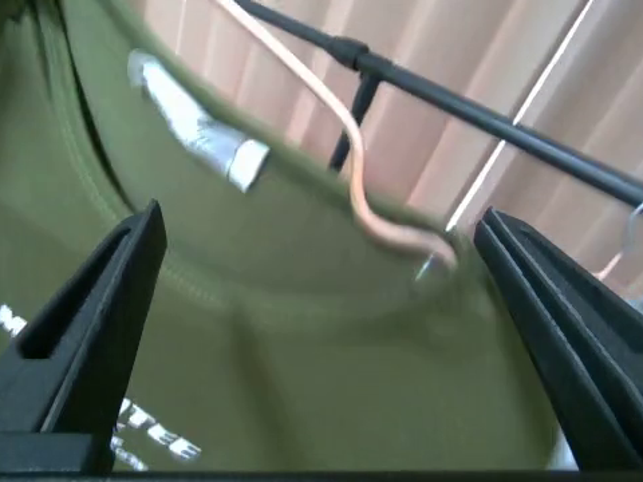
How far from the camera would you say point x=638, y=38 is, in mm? ~569 millimeters
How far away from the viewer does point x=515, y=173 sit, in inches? ~27.8 inches
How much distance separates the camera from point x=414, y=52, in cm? ~72.8 centimeters
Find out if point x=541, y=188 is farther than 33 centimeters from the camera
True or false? true
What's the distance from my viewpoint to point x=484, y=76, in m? ~0.682 meters
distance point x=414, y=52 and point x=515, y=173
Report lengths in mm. ~256 millimeters
